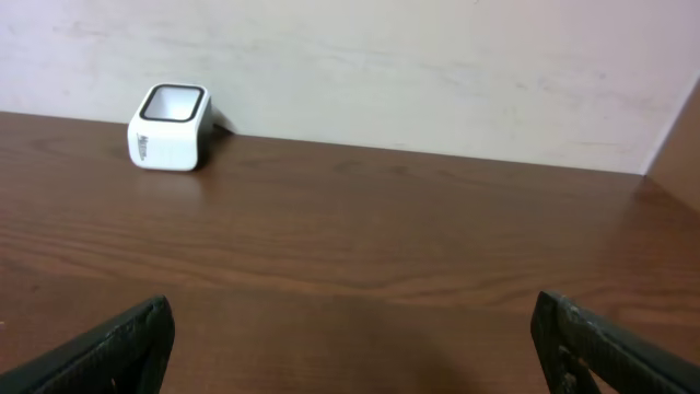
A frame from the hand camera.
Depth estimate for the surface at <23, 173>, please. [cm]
Roughly 43.8 cm from the viewpoint.
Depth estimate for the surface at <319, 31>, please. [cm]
Roughly 52.7 cm from the viewpoint.
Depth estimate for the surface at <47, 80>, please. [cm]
Roughly 56.6 cm from the viewpoint.
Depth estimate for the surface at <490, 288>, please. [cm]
Roughly 34.8 cm from the viewpoint.
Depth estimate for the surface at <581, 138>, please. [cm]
Roughly 60.6 cm from the viewpoint.
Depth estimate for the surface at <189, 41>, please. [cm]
Roughly 53.5 cm from the viewpoint.
